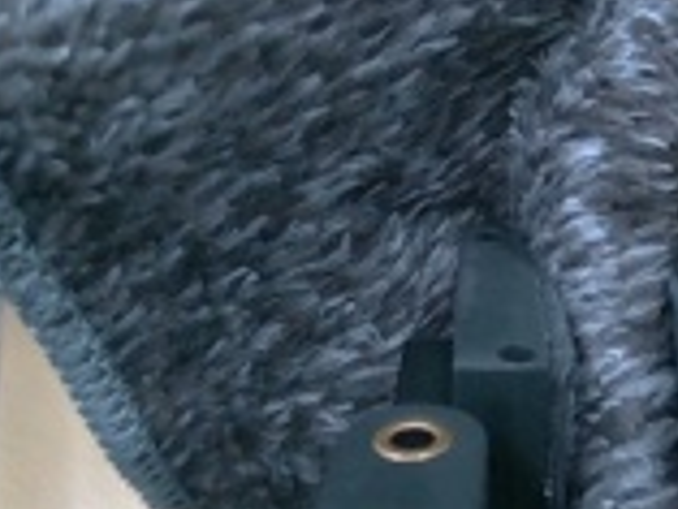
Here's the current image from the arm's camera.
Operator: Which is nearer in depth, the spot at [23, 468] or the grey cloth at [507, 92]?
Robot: The grey cloth at [507, 92] is in front.
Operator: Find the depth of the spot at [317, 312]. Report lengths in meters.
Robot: 0.089 m.
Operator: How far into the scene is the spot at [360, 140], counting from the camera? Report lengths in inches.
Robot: It's about 3.3 in away.
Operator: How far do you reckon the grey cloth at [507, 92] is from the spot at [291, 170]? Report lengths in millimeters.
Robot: Best guess: 22 mm.
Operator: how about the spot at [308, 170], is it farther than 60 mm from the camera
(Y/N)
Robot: Y.
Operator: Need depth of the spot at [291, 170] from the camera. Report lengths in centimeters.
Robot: Somewhere near 8.4 cm.
